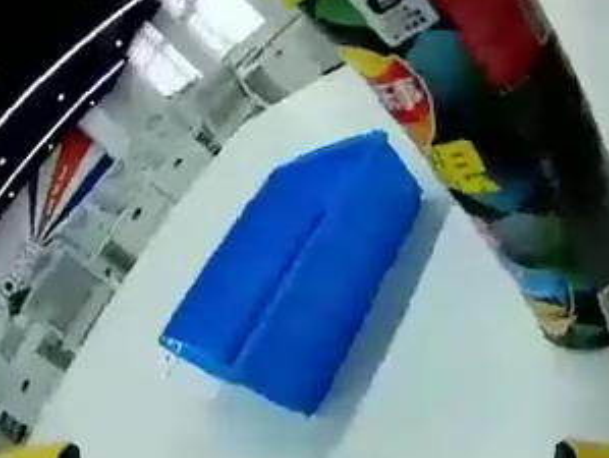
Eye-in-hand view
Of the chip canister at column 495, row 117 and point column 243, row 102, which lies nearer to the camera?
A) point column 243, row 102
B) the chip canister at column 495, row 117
B) the chip canister at column 495, row 117

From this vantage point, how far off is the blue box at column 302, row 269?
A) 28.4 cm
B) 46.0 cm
A) 28.4 cm

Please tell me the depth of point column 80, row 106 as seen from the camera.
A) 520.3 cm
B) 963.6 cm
A) 520.3 cm

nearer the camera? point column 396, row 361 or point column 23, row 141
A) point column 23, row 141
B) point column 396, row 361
B) point column 396, row 361

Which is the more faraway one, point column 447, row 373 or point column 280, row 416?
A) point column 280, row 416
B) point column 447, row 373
A) point column 280, row 416

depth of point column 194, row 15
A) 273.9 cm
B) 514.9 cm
B) 514.9 cm

